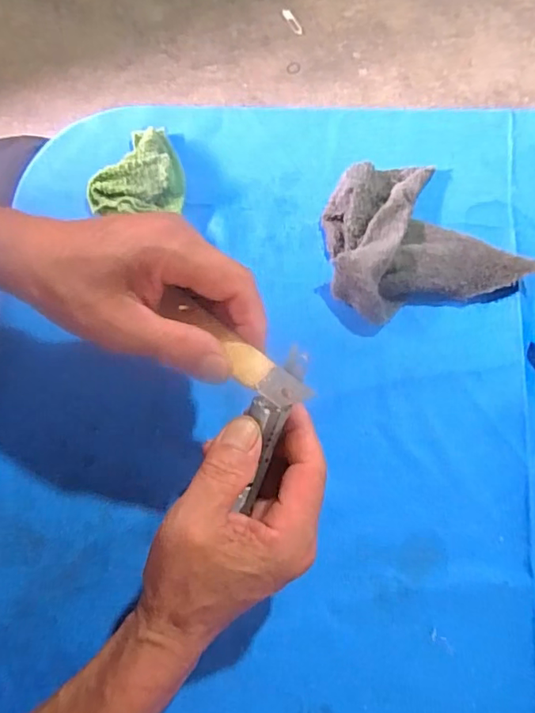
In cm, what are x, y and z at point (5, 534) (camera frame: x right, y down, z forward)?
(-17.7, 12.1, 32.1)

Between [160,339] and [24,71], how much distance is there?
125.0cm

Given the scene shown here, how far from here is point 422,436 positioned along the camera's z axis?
373 mm

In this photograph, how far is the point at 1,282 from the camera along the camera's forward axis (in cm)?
27.3

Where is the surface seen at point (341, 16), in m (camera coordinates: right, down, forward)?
(0.154, -0.777, 1.355)

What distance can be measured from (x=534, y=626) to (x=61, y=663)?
30.0 centimetres

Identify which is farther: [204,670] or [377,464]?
[377,464]

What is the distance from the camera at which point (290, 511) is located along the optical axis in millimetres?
261

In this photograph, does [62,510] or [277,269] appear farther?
[277,269]

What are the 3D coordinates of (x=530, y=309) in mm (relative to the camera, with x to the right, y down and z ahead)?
(189, -28, 416)

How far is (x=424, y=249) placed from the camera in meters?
0.402

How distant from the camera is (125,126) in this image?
43.6cm

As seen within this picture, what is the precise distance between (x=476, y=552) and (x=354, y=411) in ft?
0.400

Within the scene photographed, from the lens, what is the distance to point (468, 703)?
317 mm

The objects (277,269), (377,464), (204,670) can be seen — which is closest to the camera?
(204,670)

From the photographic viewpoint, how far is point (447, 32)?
136.1cm

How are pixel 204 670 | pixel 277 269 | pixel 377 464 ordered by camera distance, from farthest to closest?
pixel 277 269, pixel 377 464, pixel 204 670

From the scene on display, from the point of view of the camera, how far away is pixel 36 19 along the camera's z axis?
4.173ft

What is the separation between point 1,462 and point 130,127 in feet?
0.926

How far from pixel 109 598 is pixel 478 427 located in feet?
0.902

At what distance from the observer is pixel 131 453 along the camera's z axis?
1.154 feet

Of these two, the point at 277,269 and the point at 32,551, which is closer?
the point at 32,551

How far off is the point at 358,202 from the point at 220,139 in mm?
126
